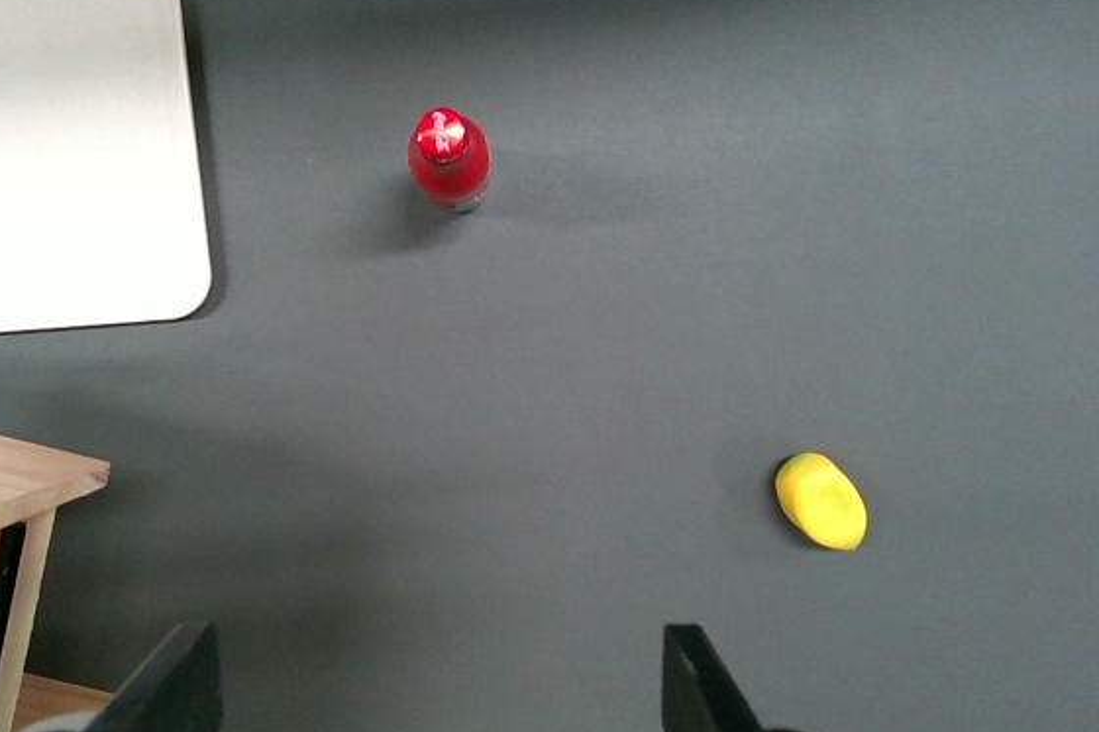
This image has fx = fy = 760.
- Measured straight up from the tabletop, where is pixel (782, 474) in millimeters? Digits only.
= 16
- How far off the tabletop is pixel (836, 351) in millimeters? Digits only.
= 0
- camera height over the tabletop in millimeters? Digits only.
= 601
